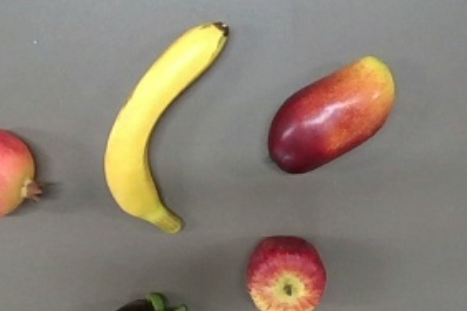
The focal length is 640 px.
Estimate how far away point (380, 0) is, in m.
0.548
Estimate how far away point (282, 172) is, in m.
0.580
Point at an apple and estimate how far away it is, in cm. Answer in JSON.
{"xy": [287, 270], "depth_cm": 54.1}
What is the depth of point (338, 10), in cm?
55.1
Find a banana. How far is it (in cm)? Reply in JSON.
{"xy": [191, 55], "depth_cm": 52.8}
